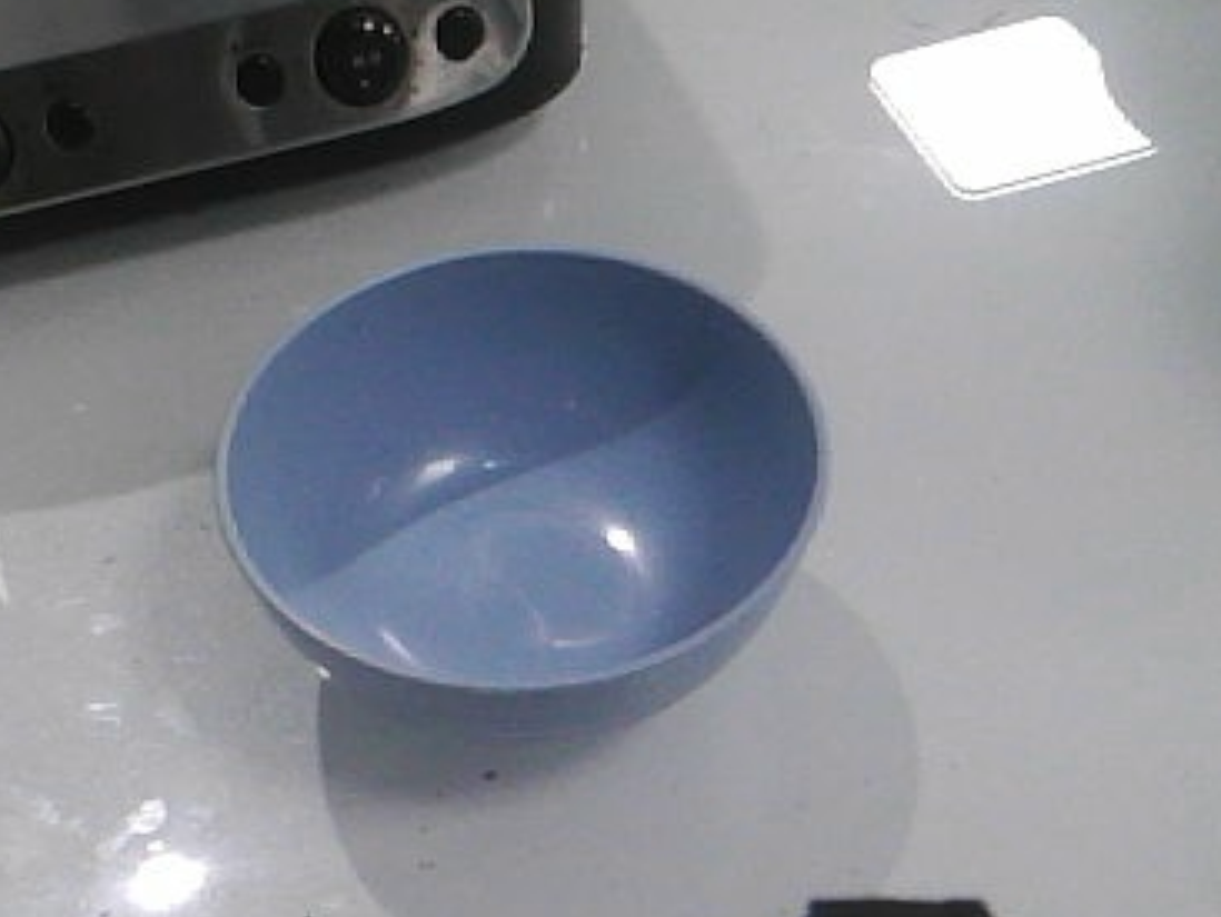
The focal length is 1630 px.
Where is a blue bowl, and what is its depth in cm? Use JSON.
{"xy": [522, 475], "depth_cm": 42.4}
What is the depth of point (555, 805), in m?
0.371
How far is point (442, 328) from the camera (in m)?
0.411
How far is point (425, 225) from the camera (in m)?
0.503
